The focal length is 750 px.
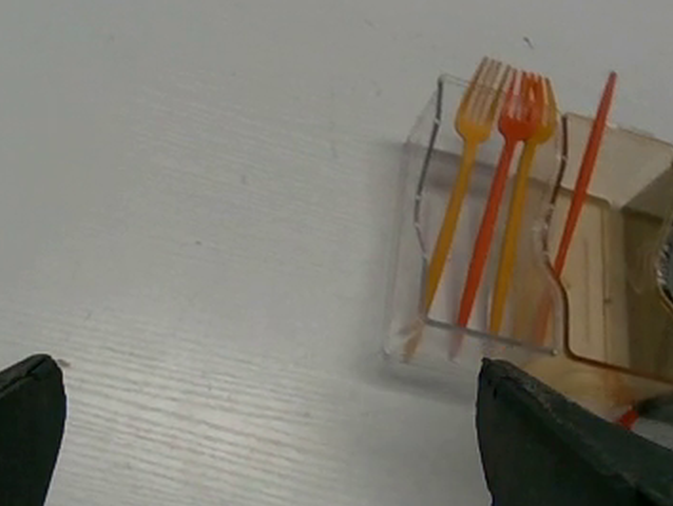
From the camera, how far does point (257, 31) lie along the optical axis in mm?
507

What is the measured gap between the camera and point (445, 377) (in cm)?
43.7

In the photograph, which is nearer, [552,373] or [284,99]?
[552,373]

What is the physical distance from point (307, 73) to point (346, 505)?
0.28 metres

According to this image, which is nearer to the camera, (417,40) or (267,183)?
(267,183)

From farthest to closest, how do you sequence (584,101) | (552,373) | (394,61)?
(584,101)
(394,61)
(552,373)

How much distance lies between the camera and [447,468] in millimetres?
413

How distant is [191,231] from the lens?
0.43 metres

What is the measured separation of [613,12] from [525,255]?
28.0cm

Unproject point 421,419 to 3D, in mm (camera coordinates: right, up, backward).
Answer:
(48, -94, -421)

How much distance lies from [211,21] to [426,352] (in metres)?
0.26

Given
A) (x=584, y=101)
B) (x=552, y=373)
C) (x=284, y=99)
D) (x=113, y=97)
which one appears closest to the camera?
(x=552, y=373)

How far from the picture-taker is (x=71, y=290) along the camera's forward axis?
39.5 centimetres

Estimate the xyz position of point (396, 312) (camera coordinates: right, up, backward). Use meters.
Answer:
(0.035, -0.036, -0.444)

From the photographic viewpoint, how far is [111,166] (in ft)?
1.42

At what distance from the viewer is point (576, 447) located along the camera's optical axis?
0.318ft

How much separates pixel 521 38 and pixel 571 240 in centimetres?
19.4

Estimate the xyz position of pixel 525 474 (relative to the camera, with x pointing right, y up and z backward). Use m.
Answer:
(0.030, -0.035, -0.118)

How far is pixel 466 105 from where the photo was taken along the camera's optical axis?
45.0 cm

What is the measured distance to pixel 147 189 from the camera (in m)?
0.43

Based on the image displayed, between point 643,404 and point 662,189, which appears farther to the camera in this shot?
point 662,189

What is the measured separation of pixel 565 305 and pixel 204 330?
0.20 meters

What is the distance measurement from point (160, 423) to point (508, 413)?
284 mm
